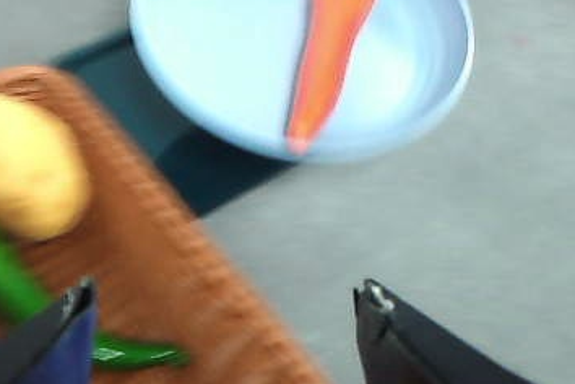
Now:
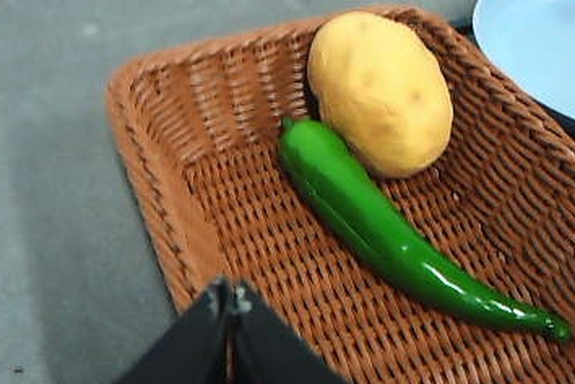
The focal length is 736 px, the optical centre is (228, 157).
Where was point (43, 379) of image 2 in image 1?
out of view
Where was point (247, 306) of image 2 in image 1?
on the gripper
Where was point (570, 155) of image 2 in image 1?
[171, 212]
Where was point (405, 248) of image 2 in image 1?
hidden
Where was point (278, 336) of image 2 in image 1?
on the gripper
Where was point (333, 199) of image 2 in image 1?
out of view
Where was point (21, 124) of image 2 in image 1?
out of view
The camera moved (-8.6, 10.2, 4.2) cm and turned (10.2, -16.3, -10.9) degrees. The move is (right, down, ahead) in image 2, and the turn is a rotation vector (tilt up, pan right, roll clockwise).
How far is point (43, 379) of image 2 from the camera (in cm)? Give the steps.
Same point in image 1: out of view, so can't triangulate
Depth ≈ 32.5 cm
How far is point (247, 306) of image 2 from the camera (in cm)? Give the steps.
Same point in image 1: it moves with the camera, so can't triangulate
Depth ≈ 11.7 cm
